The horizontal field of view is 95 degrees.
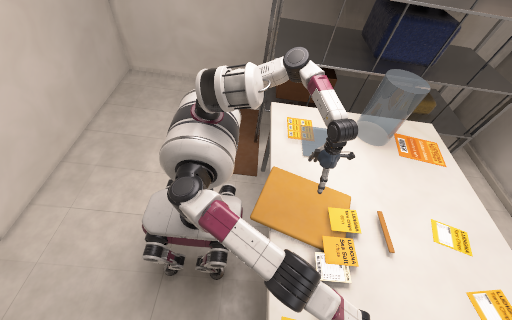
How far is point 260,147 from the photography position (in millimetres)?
2391

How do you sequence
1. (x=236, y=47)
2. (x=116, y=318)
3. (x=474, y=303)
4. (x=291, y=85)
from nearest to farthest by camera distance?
(x=474, y=303) < (x=116, y=318) < (x=291, y=85) < (x=236, y=47)

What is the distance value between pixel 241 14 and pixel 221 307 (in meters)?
2.599

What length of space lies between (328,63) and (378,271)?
1.389 m

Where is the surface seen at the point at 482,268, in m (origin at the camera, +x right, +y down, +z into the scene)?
(1.044, 0.500, 1.081)

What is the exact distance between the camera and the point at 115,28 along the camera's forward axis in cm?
255.5

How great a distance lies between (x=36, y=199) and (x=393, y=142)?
2.612m

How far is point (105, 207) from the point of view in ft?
5.892

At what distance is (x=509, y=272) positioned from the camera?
1.085m

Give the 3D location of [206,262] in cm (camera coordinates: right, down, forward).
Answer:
(-26.4, 54.7, 125.2)

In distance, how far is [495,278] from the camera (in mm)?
1059

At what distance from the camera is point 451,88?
293.0 centimetres

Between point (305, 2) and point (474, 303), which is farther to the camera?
point (305, 2)

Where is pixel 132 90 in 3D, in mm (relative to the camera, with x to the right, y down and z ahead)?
(-1422, -800, 2699)

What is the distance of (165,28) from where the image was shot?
100.50 inches

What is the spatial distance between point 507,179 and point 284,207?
281.4cm

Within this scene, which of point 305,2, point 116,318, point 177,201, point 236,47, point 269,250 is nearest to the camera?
point 269,250

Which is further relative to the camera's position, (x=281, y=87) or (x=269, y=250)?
(x=281, y=87)

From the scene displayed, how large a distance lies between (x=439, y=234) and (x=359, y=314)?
2.752 feet

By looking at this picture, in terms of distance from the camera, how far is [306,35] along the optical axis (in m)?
1.991

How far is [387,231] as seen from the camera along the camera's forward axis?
3.608ft

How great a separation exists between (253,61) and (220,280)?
7.655 feet

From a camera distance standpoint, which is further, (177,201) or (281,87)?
(281,87)
